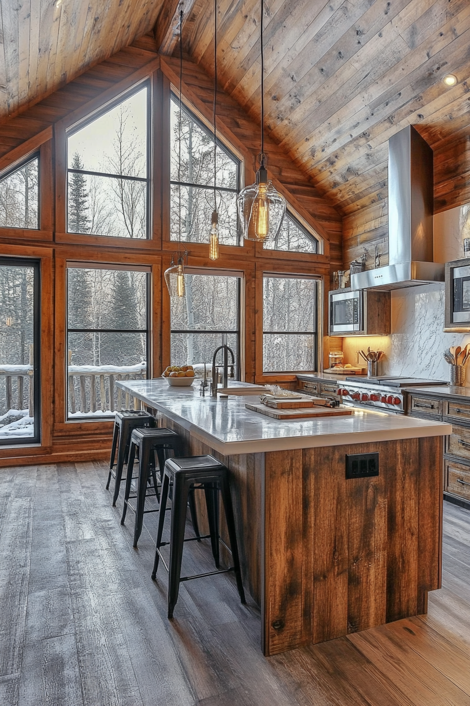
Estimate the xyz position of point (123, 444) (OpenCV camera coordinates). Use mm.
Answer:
(-882, 717, 3730)

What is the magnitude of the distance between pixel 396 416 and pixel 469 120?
3182 mm

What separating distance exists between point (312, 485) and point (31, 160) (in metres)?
4.76

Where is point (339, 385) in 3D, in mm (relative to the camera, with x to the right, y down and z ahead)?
(1174, 364, 5340)

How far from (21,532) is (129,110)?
4673 millimetres

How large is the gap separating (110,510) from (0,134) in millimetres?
3918

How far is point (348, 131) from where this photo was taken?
204 inches

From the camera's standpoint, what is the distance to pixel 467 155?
438cm

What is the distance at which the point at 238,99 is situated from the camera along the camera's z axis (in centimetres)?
590

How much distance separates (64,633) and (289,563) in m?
1.03

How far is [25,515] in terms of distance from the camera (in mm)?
3500

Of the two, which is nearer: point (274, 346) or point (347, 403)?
point (347, 403)

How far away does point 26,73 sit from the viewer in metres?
4.33

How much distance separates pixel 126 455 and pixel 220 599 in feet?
7.18

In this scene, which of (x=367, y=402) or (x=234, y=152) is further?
(x=234, y=152)

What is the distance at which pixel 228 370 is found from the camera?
5926mm

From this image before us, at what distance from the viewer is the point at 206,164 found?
5.84m

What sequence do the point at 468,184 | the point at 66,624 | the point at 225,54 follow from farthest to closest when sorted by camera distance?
the point at 225,54, the point at 468,184, the point at 66,624

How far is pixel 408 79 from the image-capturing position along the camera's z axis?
4266 mm

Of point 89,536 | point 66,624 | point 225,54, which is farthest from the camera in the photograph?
point 225,54

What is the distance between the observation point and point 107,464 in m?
5.06

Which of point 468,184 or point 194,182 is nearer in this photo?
point 468,184

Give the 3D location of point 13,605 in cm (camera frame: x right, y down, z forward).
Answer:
(-107, 122, 229)
